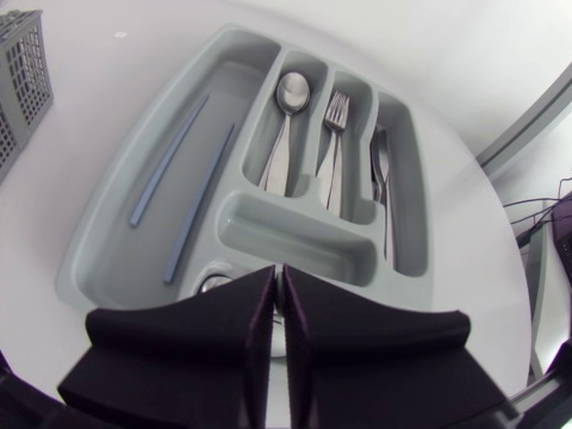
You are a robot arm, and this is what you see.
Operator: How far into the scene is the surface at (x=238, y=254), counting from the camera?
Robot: about 17.1 cm
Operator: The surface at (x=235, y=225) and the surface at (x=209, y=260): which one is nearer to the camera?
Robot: the surface at (x=209, y=260)
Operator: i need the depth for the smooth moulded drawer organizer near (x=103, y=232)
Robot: about 16.2 cm
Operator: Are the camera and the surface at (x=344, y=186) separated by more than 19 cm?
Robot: yes
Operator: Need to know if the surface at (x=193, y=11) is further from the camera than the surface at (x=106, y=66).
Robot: yes
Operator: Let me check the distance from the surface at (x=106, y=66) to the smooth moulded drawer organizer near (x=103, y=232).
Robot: about 25.1 cm
